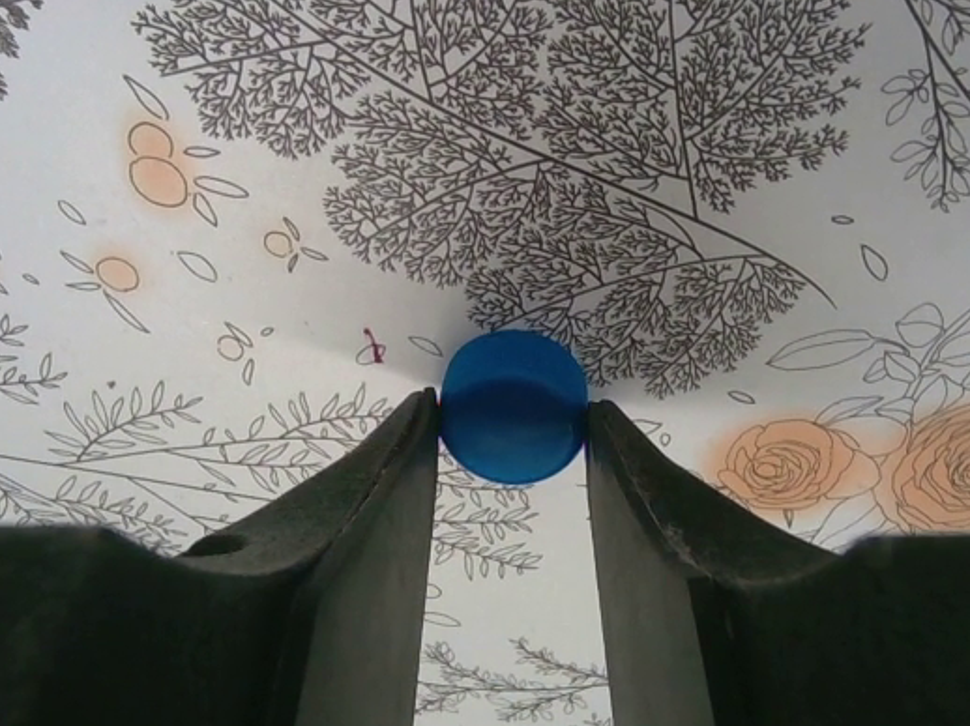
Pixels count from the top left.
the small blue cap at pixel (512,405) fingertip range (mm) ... 12
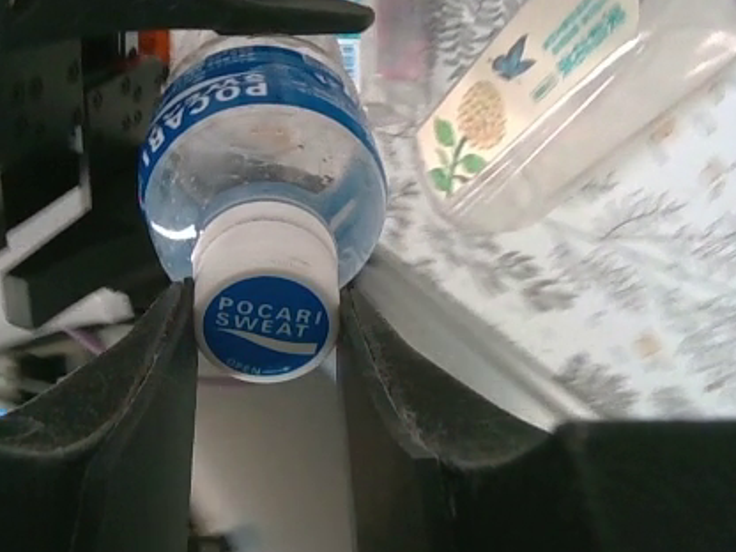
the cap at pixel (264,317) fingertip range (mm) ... 30
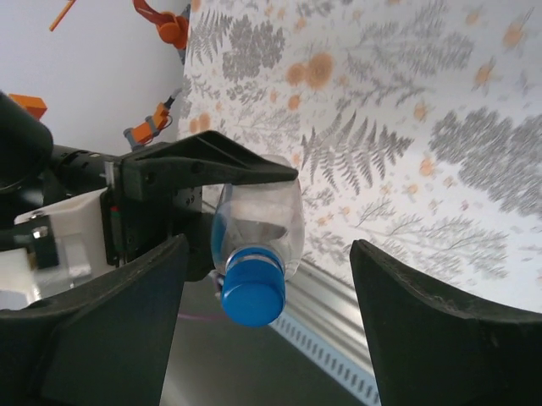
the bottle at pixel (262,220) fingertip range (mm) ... 42
